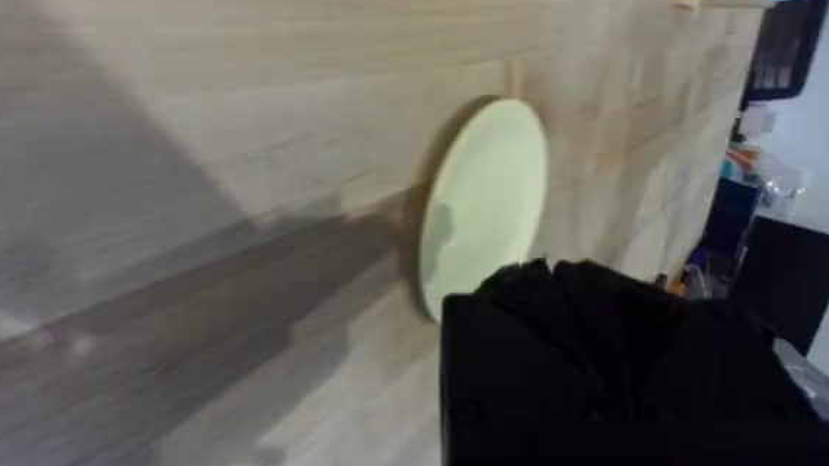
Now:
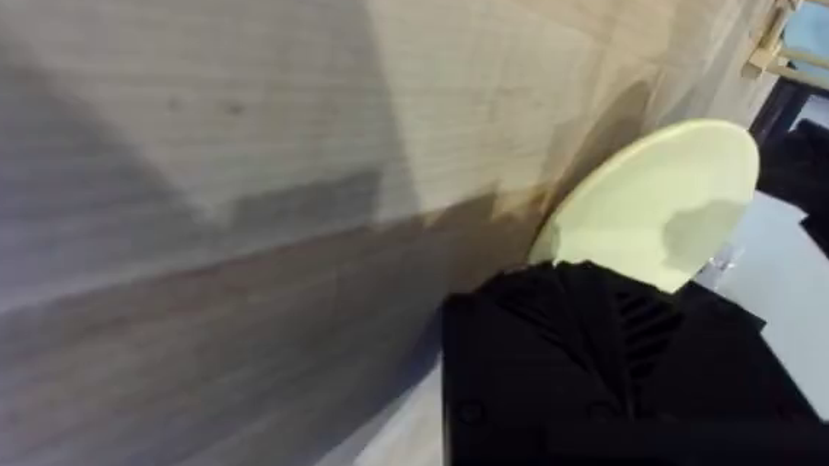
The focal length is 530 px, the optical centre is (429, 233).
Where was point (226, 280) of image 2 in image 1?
[43, 340]
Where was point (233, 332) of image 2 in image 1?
[72, 373]
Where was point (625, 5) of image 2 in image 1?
[400, 37]
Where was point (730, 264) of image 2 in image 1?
[800, 190]
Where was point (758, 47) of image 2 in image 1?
out of view
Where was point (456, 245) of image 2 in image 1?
[299, 267]
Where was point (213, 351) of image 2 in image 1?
[60, 389]
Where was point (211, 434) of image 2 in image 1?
[93, 447]
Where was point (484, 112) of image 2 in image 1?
[260, 167]
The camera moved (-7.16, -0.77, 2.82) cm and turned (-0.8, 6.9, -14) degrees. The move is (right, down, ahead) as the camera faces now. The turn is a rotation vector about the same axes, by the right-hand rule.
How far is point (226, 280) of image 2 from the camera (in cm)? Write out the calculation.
Same point in image 1: (43, 340)
Lens distortion: small
Corrected for the turn = (43, 340) rotated by (0.8, -6.9, 14) degrees = (-79, 228)
Disparity in x = -79 − 226 = -305 px
Pixels from centre = -79 − 429 = -508 px
Depth = (focal length × move right − pixels from centre × move ahead) ÷ disparity = (530 × (-7.16) − (-508) × 2.82) ÷ (-305) = (-3794.8 − (-1432.56)) ÷ (-305) = -2362.24 ÷ (-305) = 7.7 cm
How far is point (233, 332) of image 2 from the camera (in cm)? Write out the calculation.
Same point in image 1: (72, 373)
Lens distortion: small
Corrected for the turn = (72, 373) rotated by (0.8, -6.9, 14) degrees = (-54, 271)
Disparity in x = -54 − 233 = -287 px
Pixels from centre = -54 − 429 = -483 px
Depth = (focal length × move right − pixels from centre × move ahead) ÷ disparity = (530 × (-7.16) − (-483) × 2.82) ÷ (-287) = (-3794.8 − (-1362.06)) ÷ (-287) = -2432.74 ÷ (-287) = 8.5 cm
